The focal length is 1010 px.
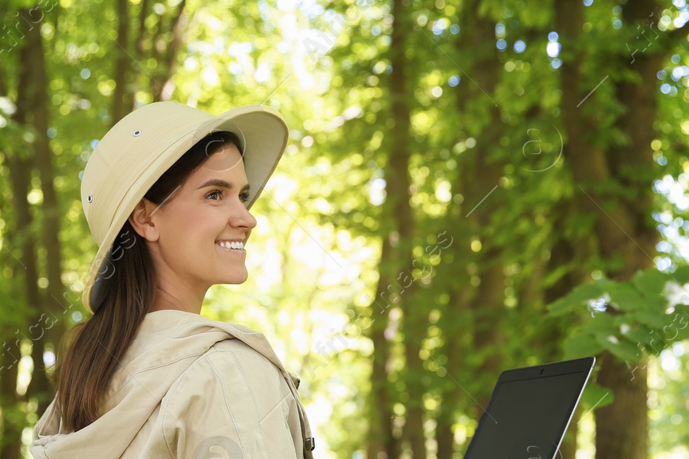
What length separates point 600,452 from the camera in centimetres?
797

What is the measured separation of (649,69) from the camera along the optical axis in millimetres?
7934

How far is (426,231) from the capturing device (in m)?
10.9

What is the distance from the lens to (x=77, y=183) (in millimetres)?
14696

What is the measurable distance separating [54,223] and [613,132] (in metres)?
7.44

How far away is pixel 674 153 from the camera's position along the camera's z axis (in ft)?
28.4

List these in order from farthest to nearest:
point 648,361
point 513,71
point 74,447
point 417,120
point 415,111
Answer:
point 417,120, point 415,111, point 513,71, point 648,361, point 74,447

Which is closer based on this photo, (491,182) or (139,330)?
(139,330)

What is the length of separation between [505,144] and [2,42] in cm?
599

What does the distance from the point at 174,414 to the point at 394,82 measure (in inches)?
392

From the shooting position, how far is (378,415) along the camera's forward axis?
1288 centimetres

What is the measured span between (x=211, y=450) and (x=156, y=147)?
661mm

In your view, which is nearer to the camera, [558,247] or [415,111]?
[558,247]

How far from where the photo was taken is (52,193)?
12.9m

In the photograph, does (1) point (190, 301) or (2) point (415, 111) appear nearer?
(1) point (190, 301)

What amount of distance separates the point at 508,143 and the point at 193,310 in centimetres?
675

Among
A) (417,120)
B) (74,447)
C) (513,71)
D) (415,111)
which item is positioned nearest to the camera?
(74,447)

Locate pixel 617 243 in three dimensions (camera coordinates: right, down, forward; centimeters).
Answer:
(213, 11, 787)

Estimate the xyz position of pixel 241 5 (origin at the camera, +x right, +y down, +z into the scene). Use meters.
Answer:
(-1.49, -3.23, 15.06)

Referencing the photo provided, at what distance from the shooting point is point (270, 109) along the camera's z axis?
234cm

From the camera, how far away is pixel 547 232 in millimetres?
8462

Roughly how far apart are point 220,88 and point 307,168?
210 centimetres

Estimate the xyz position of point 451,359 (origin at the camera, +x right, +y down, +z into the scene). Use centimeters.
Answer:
(125, 151, 1169)
